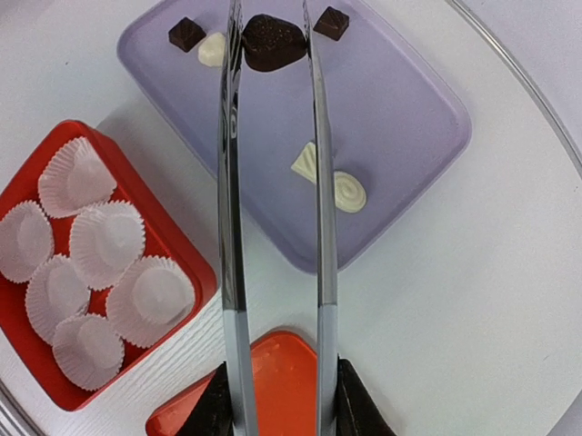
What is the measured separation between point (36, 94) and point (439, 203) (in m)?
0.43

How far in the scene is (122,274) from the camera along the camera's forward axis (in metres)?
0.22

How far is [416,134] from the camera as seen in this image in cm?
25.9

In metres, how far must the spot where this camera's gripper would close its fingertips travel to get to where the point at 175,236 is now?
0.16

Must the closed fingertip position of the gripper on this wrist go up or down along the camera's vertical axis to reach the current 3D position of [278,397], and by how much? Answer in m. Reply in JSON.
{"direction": "down", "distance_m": 0.106}

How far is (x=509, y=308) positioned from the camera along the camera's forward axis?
0.26 meters

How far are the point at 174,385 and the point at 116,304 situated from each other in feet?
0.30

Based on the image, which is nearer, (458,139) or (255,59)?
(255,59)

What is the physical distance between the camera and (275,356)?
24.7 centimetres

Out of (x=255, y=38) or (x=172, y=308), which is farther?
(x=172, y=308)

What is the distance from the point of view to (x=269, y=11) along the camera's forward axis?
0.26 meters

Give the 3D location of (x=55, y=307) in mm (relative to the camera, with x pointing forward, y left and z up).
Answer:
(233, 217, -84)

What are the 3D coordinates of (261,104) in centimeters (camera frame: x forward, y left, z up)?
(25.6, 2.0, 9.7)

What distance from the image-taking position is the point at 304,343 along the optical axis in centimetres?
24.7

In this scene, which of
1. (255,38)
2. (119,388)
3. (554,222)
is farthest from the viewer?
(554,222)

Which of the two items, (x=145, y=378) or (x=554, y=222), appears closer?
(x=145, y=378)

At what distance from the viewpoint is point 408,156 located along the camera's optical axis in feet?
0.85

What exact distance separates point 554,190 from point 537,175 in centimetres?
3.4

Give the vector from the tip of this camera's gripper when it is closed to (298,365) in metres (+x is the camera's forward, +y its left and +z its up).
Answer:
(0.155, -0.013, -0.074)

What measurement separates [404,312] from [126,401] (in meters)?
0.28

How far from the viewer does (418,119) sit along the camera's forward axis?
0.26 m

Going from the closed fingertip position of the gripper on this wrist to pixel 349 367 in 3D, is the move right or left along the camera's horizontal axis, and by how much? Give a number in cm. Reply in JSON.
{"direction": "right", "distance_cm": 2.0}

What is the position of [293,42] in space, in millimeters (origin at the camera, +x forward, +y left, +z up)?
(140, -4, 88)

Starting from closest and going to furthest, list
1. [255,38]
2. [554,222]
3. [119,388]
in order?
[255,38], [119,388], [554,222]

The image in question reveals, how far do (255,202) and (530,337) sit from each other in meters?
0.34

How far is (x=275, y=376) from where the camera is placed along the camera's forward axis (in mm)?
246

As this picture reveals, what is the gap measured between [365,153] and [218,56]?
6.00 inches
